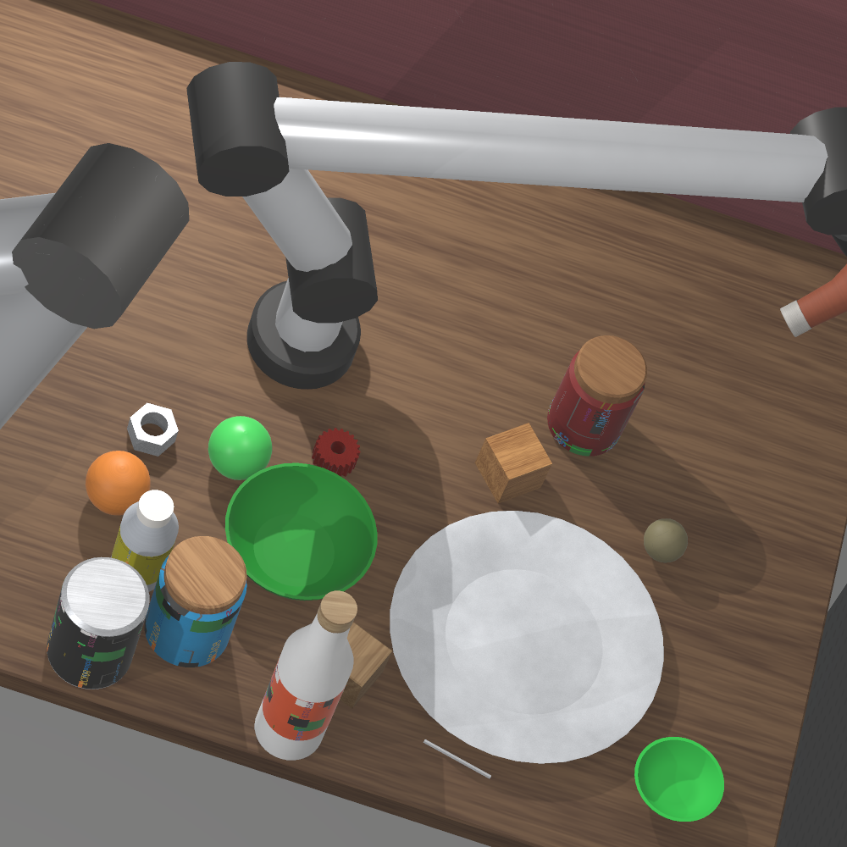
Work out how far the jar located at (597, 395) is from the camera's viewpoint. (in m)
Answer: About 3.25 metres.
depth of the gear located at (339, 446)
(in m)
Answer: About 3.28 metres.
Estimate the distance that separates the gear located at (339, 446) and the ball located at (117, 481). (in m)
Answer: About 0.22 metres.
